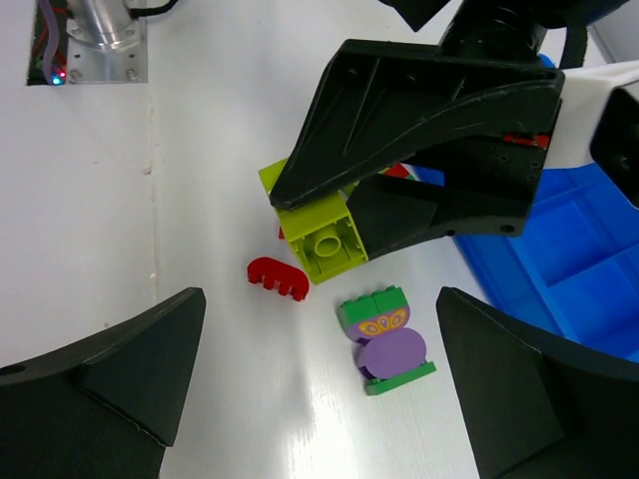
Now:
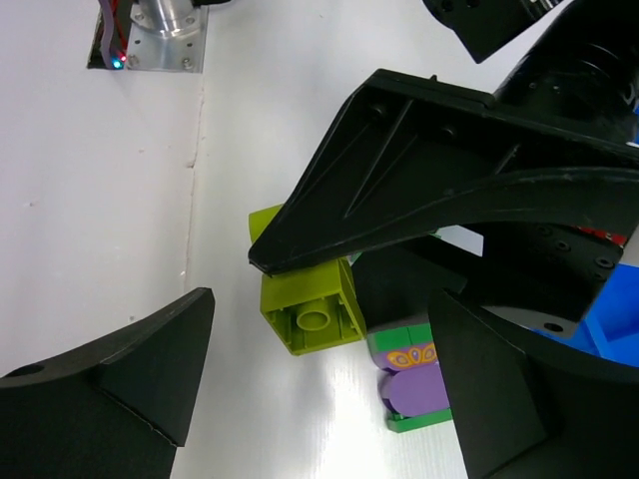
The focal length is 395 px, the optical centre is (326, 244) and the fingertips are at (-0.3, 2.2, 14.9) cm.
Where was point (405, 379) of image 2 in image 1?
[377, 345]
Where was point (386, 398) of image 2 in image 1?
[363, 366]
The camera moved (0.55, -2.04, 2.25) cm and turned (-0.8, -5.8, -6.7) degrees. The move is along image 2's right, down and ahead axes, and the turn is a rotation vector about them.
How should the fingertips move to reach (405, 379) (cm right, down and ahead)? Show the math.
Match in image 1: (377, 345)
Lens distortion: small
Without the rotation = (377, 345) rotated by (0.8, 5.8, 6.7) degrees = (406, 348)
Parallax in y = 348 - 379 = -31 px
Pixels from centre = 348 - 244 = 104 px
Depth = (focal length * move down - pixels from centre * move ahead) / parallax = (395 * (-2.04) - 104 * 2.25) / (-31) = (-805.8 - 234) / (-31) = -1039.8 / (-31) = 33.5 cm
Right of the camera ≈ 6.8 cm
Down from the camera ≈ 11.6 cm
From the fingertips = (right, down, depth) - fingertips = (6.8, 11.6, 33.5) - (-0.3, 2.2, 14.9) = (7.1, 9.4, 18.6) cm
If I closed now, would that point be between the fingertips? no
